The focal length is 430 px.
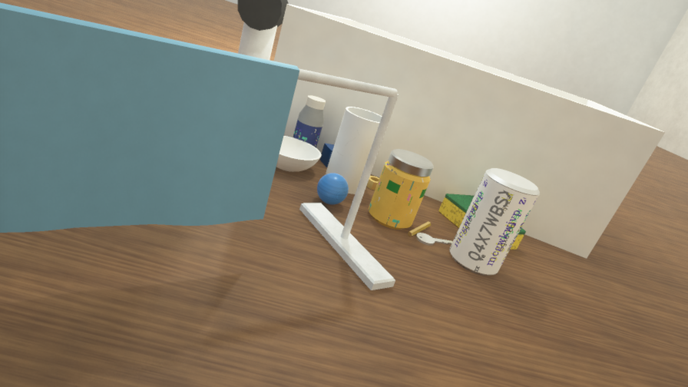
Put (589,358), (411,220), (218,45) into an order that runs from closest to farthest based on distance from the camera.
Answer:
(589,358)
(411,220)
(218,45)

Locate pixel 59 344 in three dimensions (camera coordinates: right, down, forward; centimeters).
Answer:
(-18.2, 9.7, 27.3)

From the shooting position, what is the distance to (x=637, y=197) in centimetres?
127.6

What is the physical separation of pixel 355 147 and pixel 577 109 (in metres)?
0.333

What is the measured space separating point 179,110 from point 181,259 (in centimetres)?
14.3

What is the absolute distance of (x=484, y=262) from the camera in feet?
1.704

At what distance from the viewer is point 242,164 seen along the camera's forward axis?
0.359 m

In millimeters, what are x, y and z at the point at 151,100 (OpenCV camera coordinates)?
(-135, -66, 300)

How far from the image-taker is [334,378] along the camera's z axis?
316 millimetres

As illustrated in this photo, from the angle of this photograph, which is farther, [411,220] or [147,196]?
[411,220]

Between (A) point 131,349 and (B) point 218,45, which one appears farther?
(B) point 218,45

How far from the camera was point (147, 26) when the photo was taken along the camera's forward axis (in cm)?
139.3

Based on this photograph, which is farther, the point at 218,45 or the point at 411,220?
the point at 218,45

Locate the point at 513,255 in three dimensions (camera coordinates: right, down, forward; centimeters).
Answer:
(24.4, 8.9, 61.6)

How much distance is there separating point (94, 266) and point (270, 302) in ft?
0.475

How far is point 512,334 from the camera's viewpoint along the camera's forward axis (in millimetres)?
436

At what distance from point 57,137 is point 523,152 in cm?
61.0

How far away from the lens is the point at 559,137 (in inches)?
25.52

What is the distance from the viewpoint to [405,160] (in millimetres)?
539

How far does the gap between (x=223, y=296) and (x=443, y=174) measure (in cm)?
46.0

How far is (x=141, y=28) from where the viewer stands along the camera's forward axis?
52.63 inches

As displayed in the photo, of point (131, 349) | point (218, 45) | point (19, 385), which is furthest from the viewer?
point (218, 45)

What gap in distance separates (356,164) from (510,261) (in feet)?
0.834
